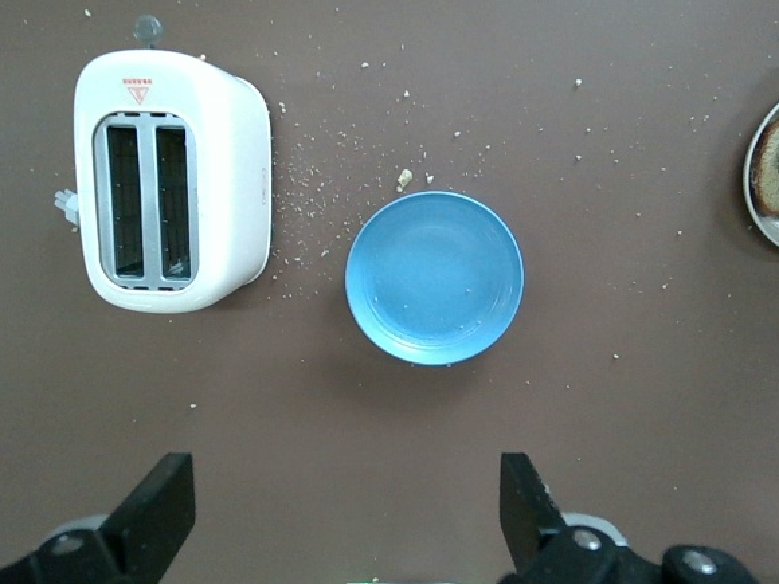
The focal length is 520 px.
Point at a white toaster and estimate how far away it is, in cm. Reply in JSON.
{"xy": [173, 179], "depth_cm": 44.7}
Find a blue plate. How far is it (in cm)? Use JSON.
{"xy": [435, 277], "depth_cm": 59.3}
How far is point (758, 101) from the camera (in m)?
0.552
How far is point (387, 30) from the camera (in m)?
0.552
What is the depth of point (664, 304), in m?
0.595
